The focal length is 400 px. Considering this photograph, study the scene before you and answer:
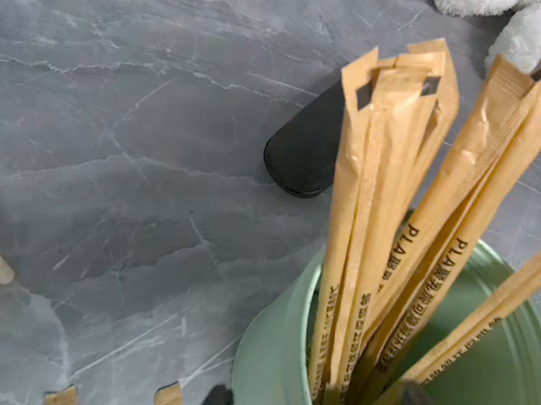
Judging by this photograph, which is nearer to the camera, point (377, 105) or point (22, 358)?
point (377, 105)

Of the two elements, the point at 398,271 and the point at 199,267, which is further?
the point at 199,267

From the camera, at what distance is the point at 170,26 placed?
1.196 ft

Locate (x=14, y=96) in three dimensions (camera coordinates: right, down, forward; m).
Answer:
(-0.181, -0.073, 0.311)

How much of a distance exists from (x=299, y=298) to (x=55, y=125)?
246 millimetres

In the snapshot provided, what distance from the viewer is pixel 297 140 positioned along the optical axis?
307 mm

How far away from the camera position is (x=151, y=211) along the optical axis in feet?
0.978

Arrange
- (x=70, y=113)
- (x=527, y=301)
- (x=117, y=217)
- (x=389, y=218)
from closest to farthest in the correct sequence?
(x=389, y=218) → (x=527, y=301) → (x=117, y=217) → (x=70, y=113)

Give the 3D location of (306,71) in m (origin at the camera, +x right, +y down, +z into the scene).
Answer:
(0.035, -0.119, 0.378)

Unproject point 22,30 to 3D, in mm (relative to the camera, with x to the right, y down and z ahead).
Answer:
(-190, -127, 333)

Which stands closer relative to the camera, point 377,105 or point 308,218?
point 377,105

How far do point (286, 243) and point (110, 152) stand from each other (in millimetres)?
142

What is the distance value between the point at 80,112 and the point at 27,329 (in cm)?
14.4

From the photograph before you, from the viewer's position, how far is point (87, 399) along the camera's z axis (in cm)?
25.1

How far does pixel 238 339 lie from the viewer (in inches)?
10.91

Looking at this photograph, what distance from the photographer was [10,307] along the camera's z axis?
26.1 cm

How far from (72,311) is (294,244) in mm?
147

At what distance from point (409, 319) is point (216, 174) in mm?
197

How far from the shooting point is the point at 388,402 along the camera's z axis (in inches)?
7.04

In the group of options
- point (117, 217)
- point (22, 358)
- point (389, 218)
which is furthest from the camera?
point (117, 217)

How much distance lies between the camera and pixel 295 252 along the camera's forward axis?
307mm

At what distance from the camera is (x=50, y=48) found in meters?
0.331

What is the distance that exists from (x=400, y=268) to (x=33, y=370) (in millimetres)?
219
